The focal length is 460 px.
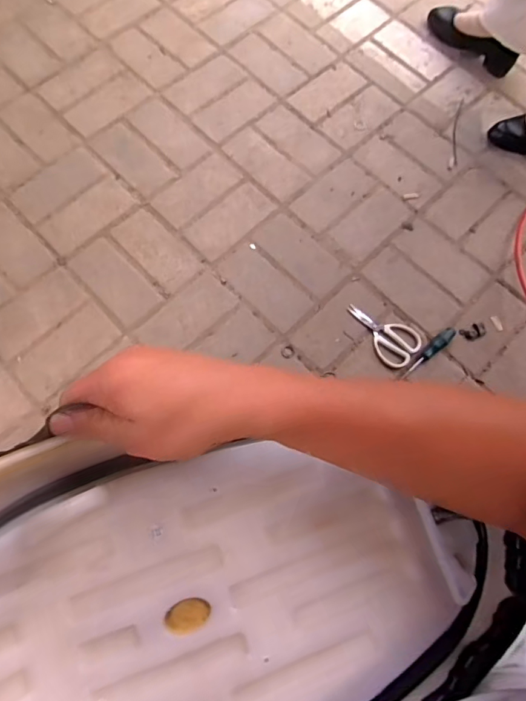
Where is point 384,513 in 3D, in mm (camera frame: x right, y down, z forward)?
(95, 129, 369)

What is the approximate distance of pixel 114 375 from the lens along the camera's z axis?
25.8 cm

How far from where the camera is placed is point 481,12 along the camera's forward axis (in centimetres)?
100.1

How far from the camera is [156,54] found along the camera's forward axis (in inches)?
39.92

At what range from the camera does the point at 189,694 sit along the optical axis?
0.309 metres

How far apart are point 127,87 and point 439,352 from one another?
853 millimetres

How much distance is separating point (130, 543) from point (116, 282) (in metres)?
0.620

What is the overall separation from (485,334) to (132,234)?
693 millimetres

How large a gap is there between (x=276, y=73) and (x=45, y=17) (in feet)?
1.796

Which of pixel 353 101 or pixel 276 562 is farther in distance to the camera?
pixel 353 101

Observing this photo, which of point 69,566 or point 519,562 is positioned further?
point 519,562

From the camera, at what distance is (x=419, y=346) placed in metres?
0.842

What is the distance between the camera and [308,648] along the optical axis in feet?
1.078

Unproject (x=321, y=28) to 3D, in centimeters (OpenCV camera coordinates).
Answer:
(13.3, -75.3, 106.7)

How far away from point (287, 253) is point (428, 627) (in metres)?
0.677

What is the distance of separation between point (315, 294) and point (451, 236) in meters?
0.307

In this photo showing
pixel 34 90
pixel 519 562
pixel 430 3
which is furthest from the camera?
pixel 430 3

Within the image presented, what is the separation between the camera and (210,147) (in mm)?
954

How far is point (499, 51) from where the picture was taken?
39.73 inches

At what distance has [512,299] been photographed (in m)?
0.882

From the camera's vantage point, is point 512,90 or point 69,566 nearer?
point 69,566

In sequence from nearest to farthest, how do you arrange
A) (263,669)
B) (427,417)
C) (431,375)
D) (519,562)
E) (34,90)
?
(427,417), (263,669), (519,562), (431,375), (34,90)

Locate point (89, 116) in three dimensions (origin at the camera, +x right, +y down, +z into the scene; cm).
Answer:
(-37.2, -50.1, 95.1)
